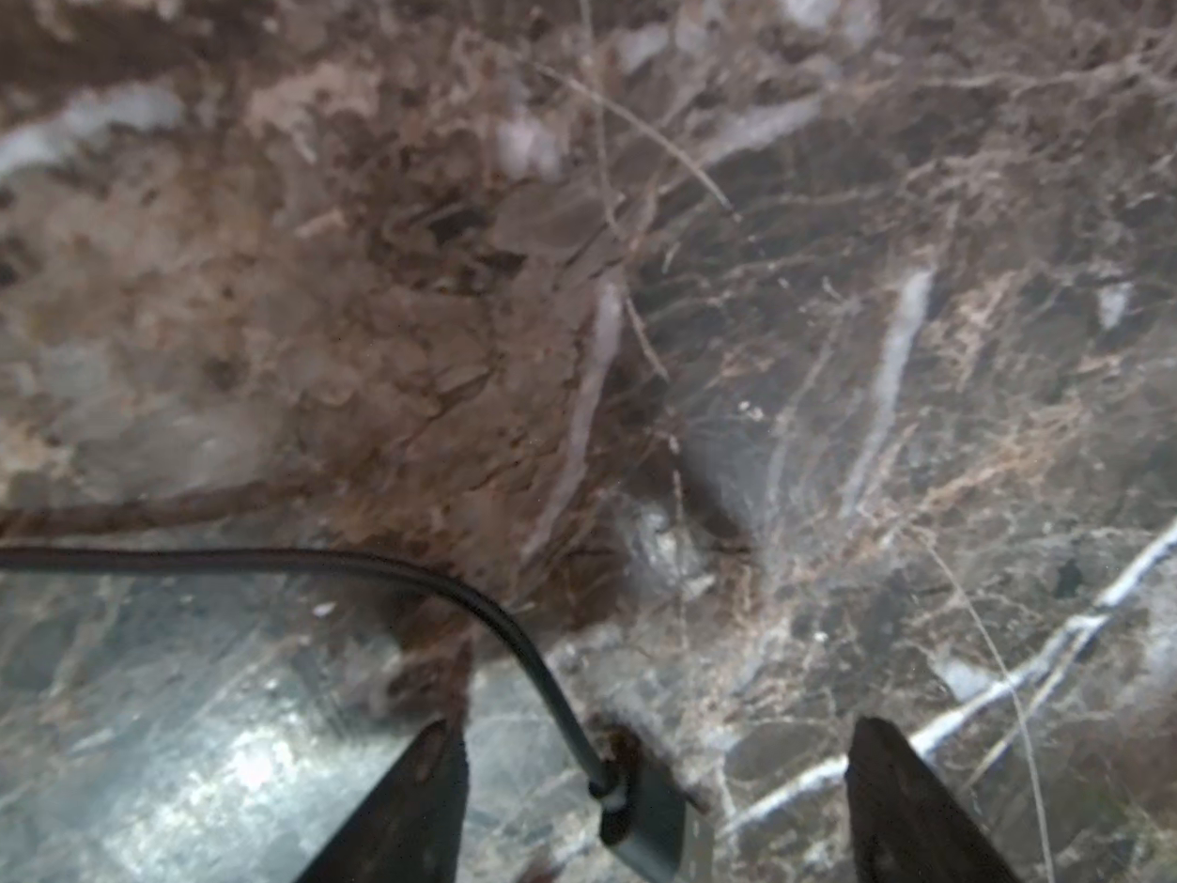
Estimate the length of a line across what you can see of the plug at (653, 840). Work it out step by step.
True size ~ 1.4 cm
Endpoints: (629, 866), (690, 802)
Apparent size = sqrt((690 - 629)**2 + (866 - 802)**2) = 88 px
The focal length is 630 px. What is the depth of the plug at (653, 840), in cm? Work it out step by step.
Depth = focal length * true size / apparent size = 630 * 1.4 / 88 = 10.0 cm
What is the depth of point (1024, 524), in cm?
13.0
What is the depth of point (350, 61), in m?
0.077
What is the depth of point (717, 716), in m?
0.117
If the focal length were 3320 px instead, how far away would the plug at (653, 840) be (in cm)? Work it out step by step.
Depth = focal length * true size / apparent size = 3320 * 1.4 / 88 = 52.8 cm
